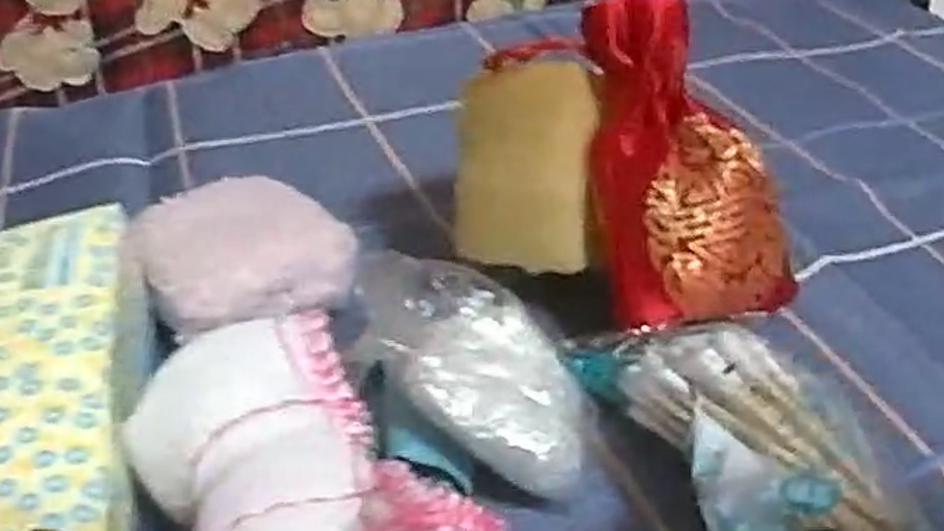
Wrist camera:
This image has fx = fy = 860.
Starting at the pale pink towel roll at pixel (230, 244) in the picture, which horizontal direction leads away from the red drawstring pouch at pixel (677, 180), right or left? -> left
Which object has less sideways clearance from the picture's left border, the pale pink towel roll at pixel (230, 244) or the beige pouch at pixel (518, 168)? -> the pale pink towel roll
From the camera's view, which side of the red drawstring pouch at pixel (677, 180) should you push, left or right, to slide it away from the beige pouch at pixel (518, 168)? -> left
